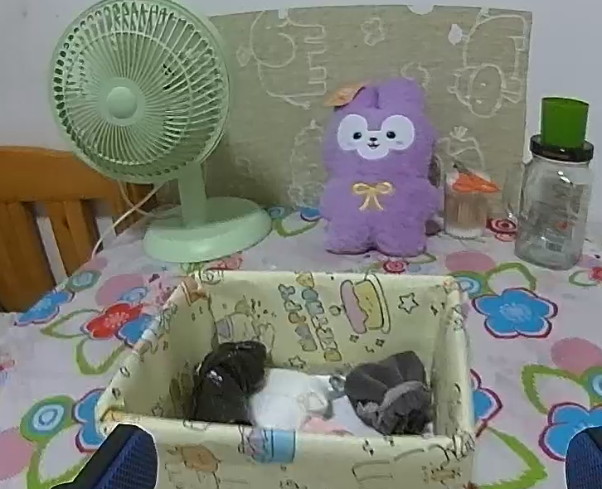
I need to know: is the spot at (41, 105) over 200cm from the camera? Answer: no
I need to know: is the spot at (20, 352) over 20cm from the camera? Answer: yes
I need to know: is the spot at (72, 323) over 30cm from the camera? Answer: yes
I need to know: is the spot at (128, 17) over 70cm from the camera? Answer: no
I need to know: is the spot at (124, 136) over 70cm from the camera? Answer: no
